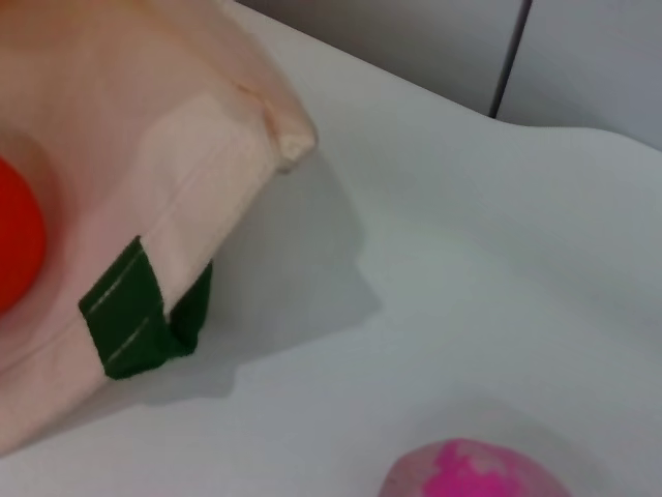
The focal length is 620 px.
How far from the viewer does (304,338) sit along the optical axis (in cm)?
24.1

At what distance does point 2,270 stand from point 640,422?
0.240 metres

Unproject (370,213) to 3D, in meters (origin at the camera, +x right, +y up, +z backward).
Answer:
(0.014, 0.016, -0.270)

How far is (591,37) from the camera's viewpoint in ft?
0.893

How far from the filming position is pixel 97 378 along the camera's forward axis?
0.742ft

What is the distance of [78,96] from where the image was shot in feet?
0.872

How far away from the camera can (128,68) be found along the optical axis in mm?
244

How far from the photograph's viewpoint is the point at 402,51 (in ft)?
1.115

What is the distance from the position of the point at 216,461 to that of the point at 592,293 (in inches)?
6.16

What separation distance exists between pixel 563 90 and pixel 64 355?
9.65 inches

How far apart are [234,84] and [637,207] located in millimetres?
180

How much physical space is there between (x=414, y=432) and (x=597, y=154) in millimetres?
155

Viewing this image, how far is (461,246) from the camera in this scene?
261 mm

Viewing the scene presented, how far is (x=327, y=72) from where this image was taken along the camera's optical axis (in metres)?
0.316

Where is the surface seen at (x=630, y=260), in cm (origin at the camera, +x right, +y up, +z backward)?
(11.9, -0.4, -25.8)

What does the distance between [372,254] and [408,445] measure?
3.09 inches

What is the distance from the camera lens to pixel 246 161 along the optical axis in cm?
19.1

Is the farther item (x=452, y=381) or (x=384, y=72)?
(x=384, y=72)

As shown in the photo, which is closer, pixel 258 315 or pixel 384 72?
pixel 258 315

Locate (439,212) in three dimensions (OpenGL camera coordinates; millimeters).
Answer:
(44, 16, -271)

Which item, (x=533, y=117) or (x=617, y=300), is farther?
(x=533, y=117)
